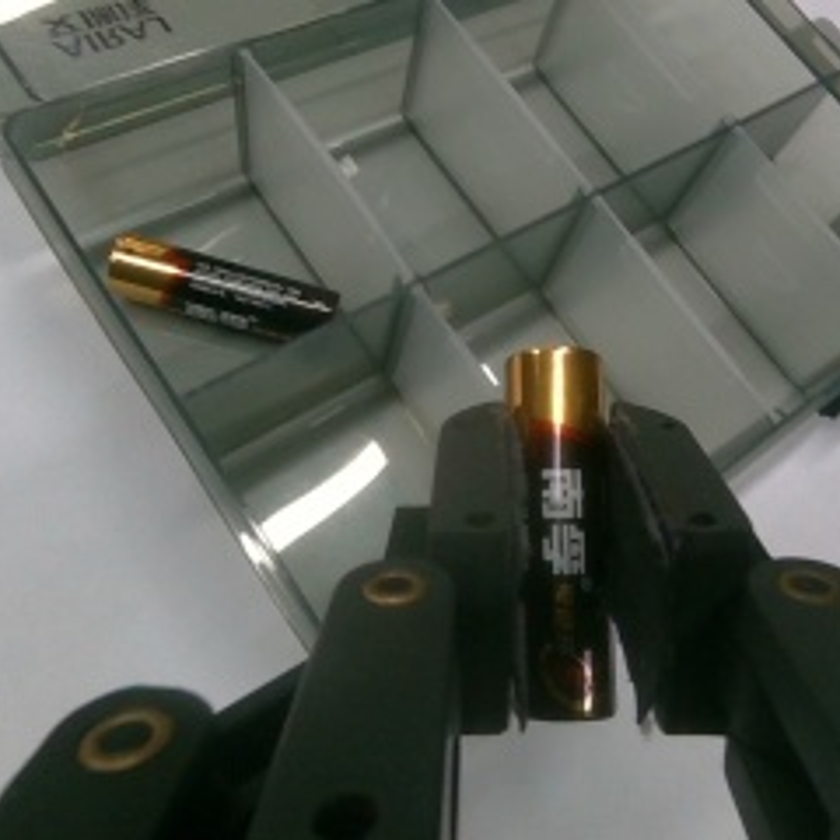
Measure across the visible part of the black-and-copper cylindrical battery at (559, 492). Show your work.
Real size ≈ 4.5 cm
Endpoints: (554, 348), (568, 718)
Apparent size = √((568 − 554)² + (718 − 348)²) = 370 px
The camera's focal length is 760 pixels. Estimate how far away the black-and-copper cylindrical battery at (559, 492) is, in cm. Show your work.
Depth = focal length × real size / apparent size = 760 × 4.5 / 370 = 9.2 cm
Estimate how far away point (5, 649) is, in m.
0.144
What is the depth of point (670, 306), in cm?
16.3
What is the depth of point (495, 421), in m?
0.094
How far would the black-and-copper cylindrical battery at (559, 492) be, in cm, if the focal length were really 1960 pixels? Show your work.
Depth = focal length × real size / apparent size = 1960 × 4.5 / 370 = 23.8 cm
